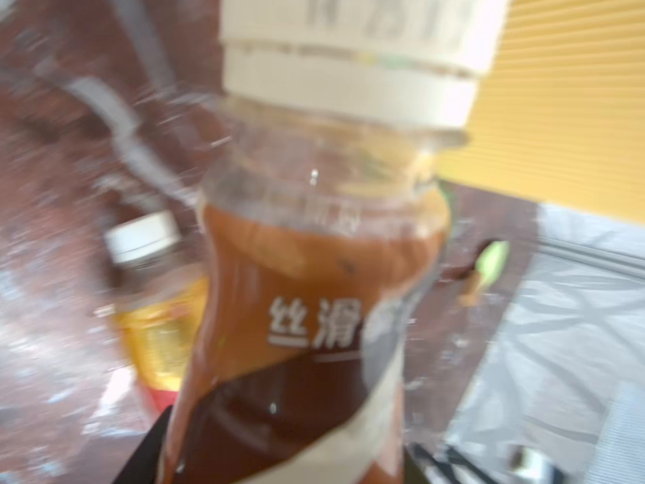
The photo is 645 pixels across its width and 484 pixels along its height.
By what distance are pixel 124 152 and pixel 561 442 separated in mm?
891

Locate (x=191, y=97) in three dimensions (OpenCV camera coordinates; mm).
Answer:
(-78, -81, 184)

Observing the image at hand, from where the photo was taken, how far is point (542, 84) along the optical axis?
8.31 inches

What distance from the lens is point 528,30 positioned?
20.2 centimetres

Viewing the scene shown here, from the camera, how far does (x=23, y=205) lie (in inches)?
5.42

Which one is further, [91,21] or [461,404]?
[461,404]

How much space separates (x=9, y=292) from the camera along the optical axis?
0.467ft

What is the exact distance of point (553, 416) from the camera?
0.75m

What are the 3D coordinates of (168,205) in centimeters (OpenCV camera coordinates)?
(-9.6, -2.1, 19.1)

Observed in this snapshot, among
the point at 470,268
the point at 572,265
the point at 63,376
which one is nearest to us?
the point at 63,376

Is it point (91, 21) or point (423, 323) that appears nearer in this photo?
point (91, 21)

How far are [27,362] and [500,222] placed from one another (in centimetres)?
67.0

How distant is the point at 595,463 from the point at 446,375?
23.8 cm

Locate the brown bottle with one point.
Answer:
[310,323]

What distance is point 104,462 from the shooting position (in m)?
0.20

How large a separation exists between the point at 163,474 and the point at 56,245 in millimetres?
147

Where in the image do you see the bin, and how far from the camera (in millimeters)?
(614, 71), 188 millimeters

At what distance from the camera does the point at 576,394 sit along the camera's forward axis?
2.467ft

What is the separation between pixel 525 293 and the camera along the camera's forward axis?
2.880 ft
